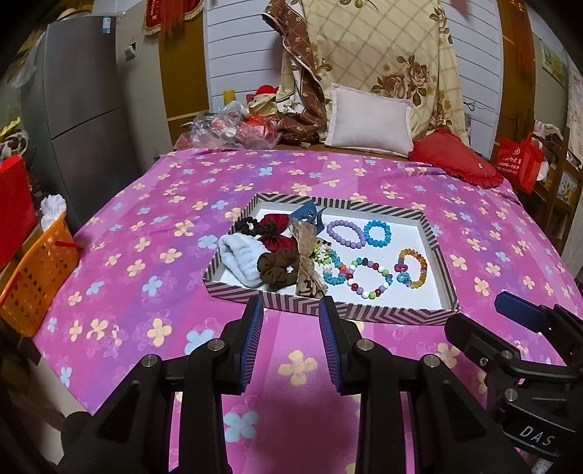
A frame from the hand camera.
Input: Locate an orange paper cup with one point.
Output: orange paper cup not visible
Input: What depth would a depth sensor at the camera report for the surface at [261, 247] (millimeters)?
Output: 309mm
